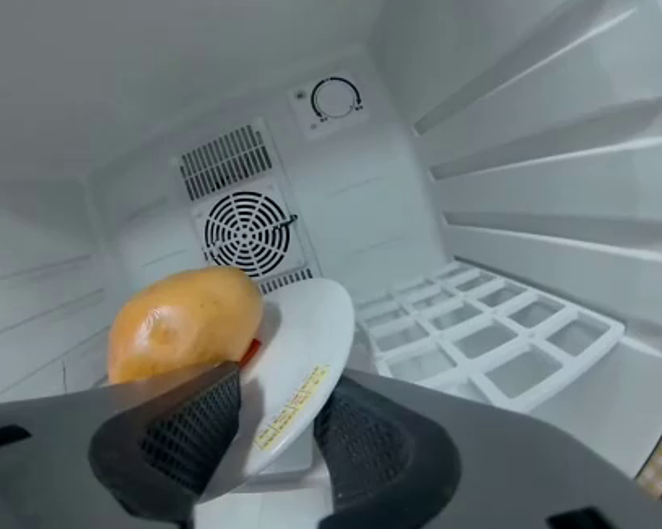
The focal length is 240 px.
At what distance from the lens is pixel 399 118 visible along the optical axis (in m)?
0.215

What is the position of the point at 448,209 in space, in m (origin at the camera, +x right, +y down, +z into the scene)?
(0.104, -0.047, 0.212)

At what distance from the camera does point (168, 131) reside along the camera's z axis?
0.621 ft

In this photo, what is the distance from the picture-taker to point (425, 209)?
0.236 metres

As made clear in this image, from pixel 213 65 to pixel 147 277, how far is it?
22.2 cm

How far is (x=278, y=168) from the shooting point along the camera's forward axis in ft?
0.712

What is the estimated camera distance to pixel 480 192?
164 millimetres

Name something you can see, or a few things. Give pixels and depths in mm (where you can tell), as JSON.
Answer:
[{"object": "food", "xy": [182, 321], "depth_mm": 98}, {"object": "plate", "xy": [311, 324]}]

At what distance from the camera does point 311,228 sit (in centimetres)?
23.1

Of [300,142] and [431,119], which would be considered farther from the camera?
[300,142]

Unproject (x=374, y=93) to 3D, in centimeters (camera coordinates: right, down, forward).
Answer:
(4.9, -16.1, 20.9)

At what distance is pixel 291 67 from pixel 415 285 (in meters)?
0.226

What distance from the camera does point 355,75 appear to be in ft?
0.668

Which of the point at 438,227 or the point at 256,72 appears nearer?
the point at 256,72

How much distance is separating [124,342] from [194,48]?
7.46 inches

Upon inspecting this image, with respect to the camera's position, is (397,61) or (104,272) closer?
(397,61)

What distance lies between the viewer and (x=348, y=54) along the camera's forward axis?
0.624 feet

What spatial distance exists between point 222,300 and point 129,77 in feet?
0.552
